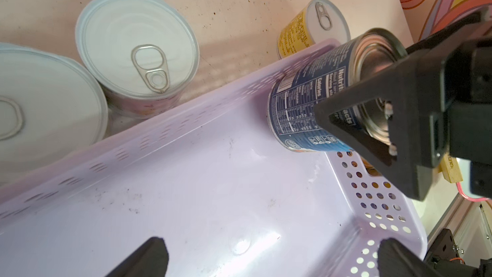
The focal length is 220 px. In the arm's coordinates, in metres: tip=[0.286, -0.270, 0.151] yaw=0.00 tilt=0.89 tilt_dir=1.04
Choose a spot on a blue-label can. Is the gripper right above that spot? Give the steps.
Blue-label can: at (353, 61)
Going straight down, the gripper lands at: (192, 217)
Error right in the picture ≈ 0.065 m
Error up in the picture ≈ 0.102 m
Picture right, in the arm's axes = (cos(yaw), sin(yaw)) = (cos(0.00), sin(0.00)) = (1.000, 0.000)
Picture up, in the arm's axes = (-sin(yaw), cos(yaw)) = (0.000, 1.000)
Move = error right · picture right + error up · picture up = 0.065 · (1.000, 0.000) + 0.102 · (0.000, 1.000) = (0.065, 0.102) m
Target = tip + move = (0.286, -0.270) + (0.065, 0.102) = (0.351, -0.168) m
Distance to move = √(0.065² + 0.102²) = 0.121 m
Lined up (within 0.02 m)? 0.121 ≥ 0.02, so no
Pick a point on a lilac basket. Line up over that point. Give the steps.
Lilac basket: at (271, 221)
Going straight down, the gripper lands at: (192, 217)
Error right in the picture ≈ 0.087 m
Error up in the picture ≈ -0.010 m
Picture right, in the arm's axes = (cos(yaw), sin(yaw)) = (cos(0.00), sin(0.00)) = (1.000, 0.000)
Picture up, in the arm's axes = (-sin(yaw), cos(yaw)) = (0.000, 1.000)
Move = error right · picture right + error up · picture up = 0.087 · (1.000, 0.000) + (-0.010) · (0.000, 1.000) = (0.087, -0.010) m
Target = tip + move = (0.286, -0.270) + (0.087, -0.010) = (0.373, -0.280) m
Distance to move = √(0.087² + (-0.010)²) = 0.088 m
Lined up before the move (within 0.02 m)? 0.088 ≥ 0.02, so no
